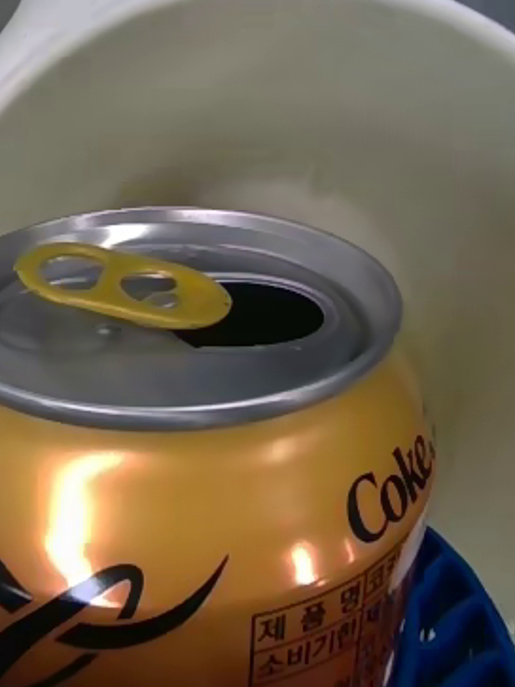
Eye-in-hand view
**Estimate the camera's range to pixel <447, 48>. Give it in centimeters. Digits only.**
20.6

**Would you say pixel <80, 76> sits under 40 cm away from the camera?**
yes

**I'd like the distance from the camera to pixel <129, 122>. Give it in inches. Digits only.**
9.9

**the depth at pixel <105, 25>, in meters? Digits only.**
0.190

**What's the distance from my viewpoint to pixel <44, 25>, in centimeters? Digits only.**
42.5

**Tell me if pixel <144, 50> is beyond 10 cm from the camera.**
yes

